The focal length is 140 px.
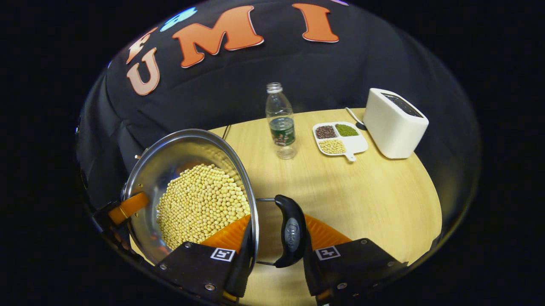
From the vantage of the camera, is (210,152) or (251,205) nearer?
(251,205)

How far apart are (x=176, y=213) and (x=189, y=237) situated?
0.06 metres

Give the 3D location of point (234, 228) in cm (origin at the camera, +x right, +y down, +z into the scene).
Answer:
(-3.6, 7.7, 10.9)

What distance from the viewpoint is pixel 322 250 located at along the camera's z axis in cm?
6.3

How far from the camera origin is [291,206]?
0.12 meters

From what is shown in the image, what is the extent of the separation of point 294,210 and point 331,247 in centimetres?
5.7

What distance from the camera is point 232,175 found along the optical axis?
7.63 inches

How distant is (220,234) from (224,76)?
22.11 inches

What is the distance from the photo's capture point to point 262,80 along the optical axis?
44.2 cm

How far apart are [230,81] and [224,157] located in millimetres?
437

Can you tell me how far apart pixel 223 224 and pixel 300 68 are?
56.3 cm

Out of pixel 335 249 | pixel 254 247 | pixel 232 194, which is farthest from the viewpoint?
pixel 232 194

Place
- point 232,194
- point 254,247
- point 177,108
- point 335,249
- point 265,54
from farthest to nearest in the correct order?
point 177,108, point 265,54, point 232,194, point 254,247, point 335,249

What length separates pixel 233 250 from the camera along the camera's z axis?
2.61 inches

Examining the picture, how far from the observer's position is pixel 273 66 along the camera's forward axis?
15.76 inches

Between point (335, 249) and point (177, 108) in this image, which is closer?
point (335, 249)

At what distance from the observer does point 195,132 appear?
0.17 m

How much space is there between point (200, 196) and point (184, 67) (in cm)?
57.0

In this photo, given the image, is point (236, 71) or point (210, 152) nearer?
point (210, 152)

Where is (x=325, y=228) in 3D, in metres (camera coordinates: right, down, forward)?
(0.045, 0.072, 0.098)

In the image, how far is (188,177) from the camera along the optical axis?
0.698ft

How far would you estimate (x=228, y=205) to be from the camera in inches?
6.74

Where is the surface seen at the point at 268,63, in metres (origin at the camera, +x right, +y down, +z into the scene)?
(-0.018, -0.388, 0.389)
